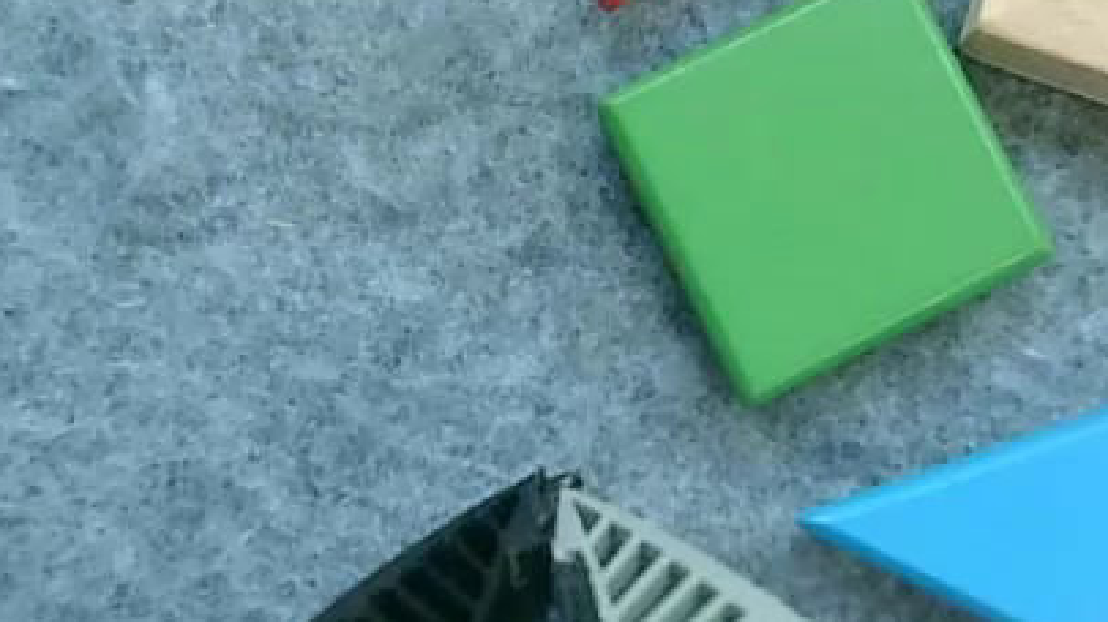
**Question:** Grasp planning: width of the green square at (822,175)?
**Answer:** around 3.5 cm

